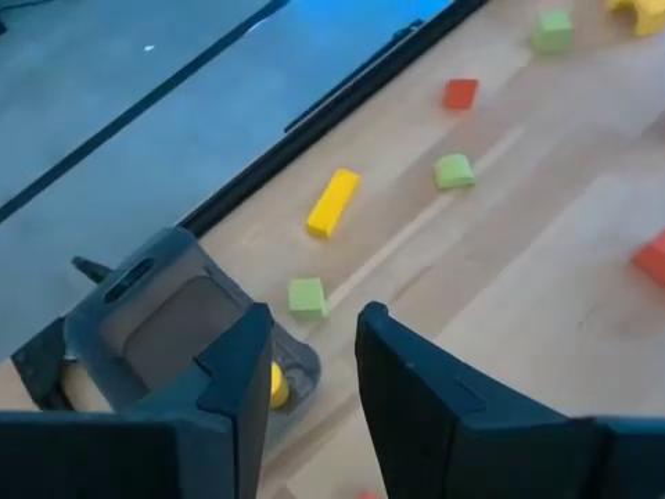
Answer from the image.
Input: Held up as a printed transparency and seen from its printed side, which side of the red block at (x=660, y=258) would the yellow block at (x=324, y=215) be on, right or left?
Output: left
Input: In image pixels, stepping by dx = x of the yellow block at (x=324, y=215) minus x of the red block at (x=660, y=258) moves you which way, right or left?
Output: left
